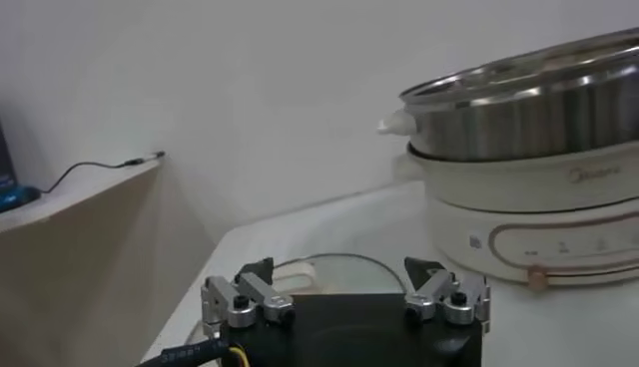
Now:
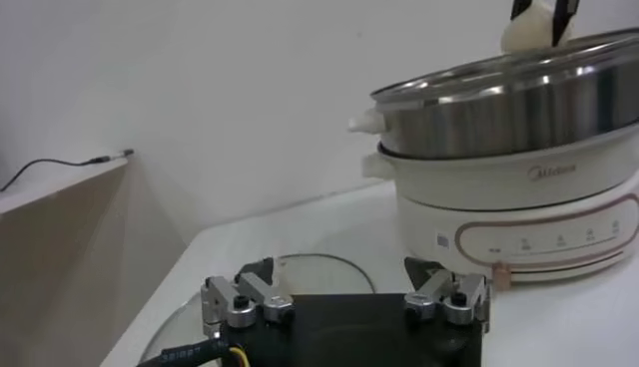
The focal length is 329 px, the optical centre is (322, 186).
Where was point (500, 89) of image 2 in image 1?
[537, 90]
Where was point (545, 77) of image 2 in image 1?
[586, 77]
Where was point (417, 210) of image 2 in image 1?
[448, 212]
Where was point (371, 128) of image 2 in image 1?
[401, 129]
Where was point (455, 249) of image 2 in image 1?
[489, 251]
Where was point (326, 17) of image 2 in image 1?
[351, 16]
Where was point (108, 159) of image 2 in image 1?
[142, 161]
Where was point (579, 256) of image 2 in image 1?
[622, 260]
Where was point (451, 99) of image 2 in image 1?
[485, 101]
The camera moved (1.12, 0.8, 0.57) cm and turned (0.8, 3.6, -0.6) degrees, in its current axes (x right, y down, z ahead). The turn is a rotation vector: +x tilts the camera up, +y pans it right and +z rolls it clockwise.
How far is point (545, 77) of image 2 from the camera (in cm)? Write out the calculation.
Match in image 1: (586, 77)
Lens distortion: small
Without the rotation = (586, 77) rotated by (-0.8, -3.6, 0.6) degrees = (554, 89)
Disparity in y = 89 − 77 = 12 px
Pixels from centre = 89 − 186 = -97 px
Depth = (focal length × move down − pixels from centre × move ahead) ÷ disparity = (329 × 0.8 − (-97) × 0.57) ÷ 12 = (263.2 − (-55.29)) ÷ 12 = 318.49 ÷ 12 = 26.5 cm
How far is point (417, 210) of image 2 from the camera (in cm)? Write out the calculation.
Match in image 1: (448, 212)
Lens distortion: small
Without the rotation = (448, 212) rotated by (-0.8, -3.6, 0.6) degrees = (425, 217)
Disparity in x = 425 − 417 = 8 px, too small to triangulate
Depth by eye ≈ 38.4 cm
